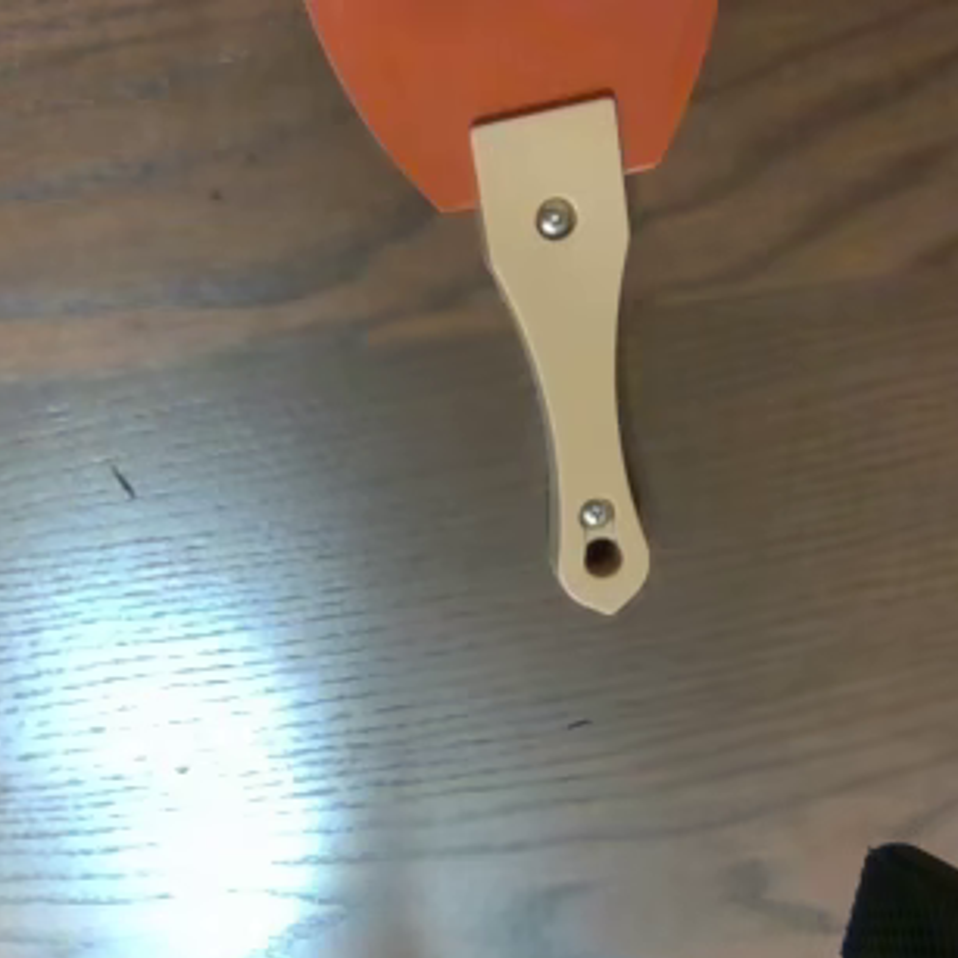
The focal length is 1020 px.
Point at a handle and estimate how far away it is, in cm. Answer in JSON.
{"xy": [544, 154], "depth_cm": 23.2}
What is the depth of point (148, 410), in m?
0.27
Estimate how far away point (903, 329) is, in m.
0.27
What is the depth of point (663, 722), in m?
0.30
